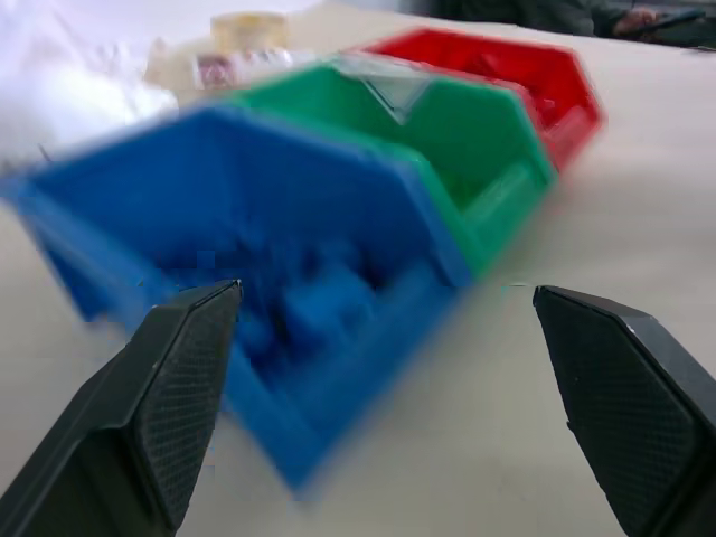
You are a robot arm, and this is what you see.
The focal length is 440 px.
**For this image, determine the depth of the point at (565,324). (in millimetres) Digits only.**
90

**Is the point at (54,84) or the point at (115,433) the nearer one?**
point at (115,433)

**In this picture, how far from the camera is the point at (546,143)? (in millimetres) Digits only.**
264

**The point at (378,52) is how far from the camera? (in millimetres) Digits only.**
336

**Straight-line distance, the point at (54,84) to the point at (115,433)? (in millimetres) Digits only.**
486

**how far the point at (565,324) from the point at (549,140)
(in millimetres) Digits only.**
215

**At what distance from the camera does the point at (549,140) appear? (in millimetres) Digits only.**
270

